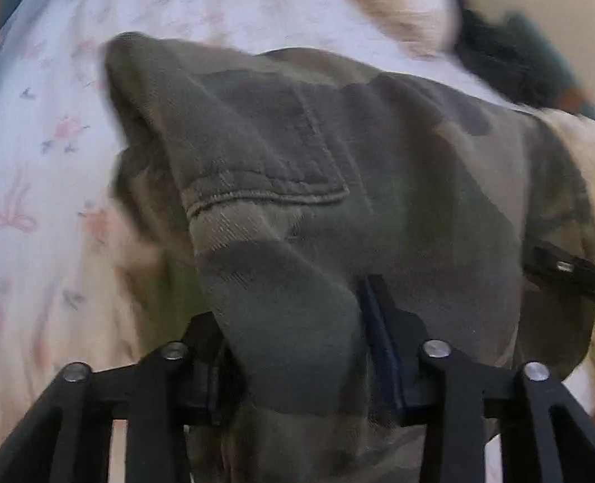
(1) Can you tell how far the floral bed sheet near 22,152 is from the camera in mm?
Solution: 239 mm, roughly.
(2) Can you tell how far point 214,378 is from the camera in mm?
Solution: 74 mm, roughly.
(3) Can you tell how far point 100,46 is from the camera in mm?
Solution: 332 mm, roughly.
(4) Can you tell how far point 376,257 is from the camera in mm?
Solution: 119 mm, roughly.
(5) Can you tell how far point 146,288 is from the camera in mm?
Solution: 228 mm, roughly.
(6) Can you tell how far point 400,372 is from the camera in mm?
Solution: 74 mm, roughly.
(7) At what distance from the camera does point 397,360 appear in mm?
Solution: It's 78 mm away.
